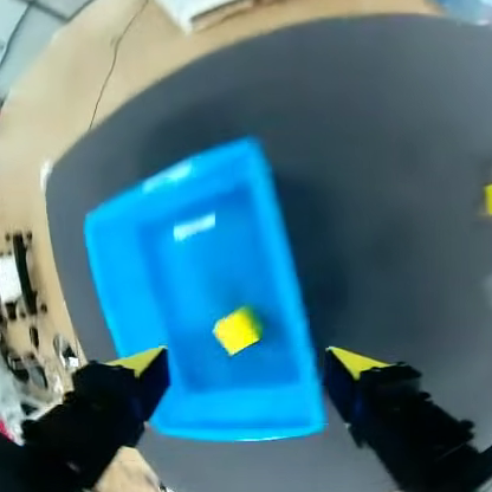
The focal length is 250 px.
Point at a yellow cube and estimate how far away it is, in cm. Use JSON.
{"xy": [238, 330], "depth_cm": 20.6}
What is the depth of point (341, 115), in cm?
19.3
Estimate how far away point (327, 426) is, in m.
0.228
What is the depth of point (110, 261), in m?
0.217
